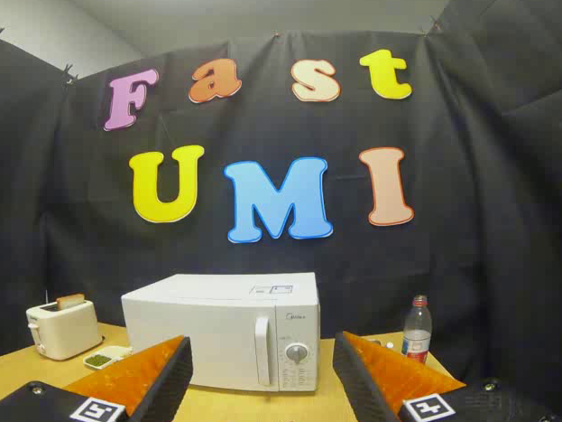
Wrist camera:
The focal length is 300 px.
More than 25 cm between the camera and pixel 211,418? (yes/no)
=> Yes.
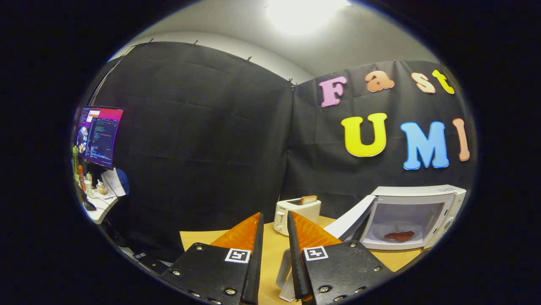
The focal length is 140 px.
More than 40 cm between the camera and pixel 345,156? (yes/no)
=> Yes.
